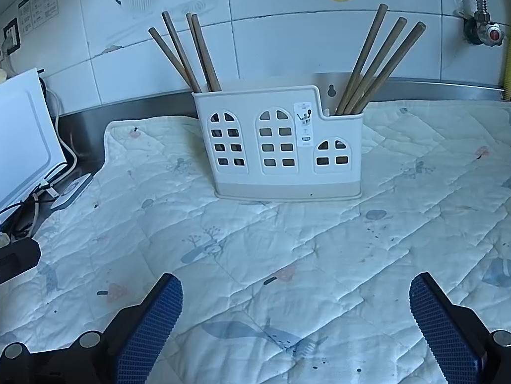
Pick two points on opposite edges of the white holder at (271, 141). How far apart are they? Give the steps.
True size ≈ 18.6 cm
Edge pixels: (206, 147), (361, 134)
Apparent size = √((361 - 206)² + (147 - 134)²) = 156 px
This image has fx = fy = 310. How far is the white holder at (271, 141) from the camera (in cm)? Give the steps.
Depth = focal length × true size / apparent size = 310 × 18.6 / 156 = 37.0 cm
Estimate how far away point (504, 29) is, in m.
0.349
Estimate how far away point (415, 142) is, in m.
0.446
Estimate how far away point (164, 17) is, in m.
0.272
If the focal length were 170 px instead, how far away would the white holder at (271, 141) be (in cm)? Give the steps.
Depth = focal length × true size / apparent size = 170 × 18.6 / 156 = 20.3 cm
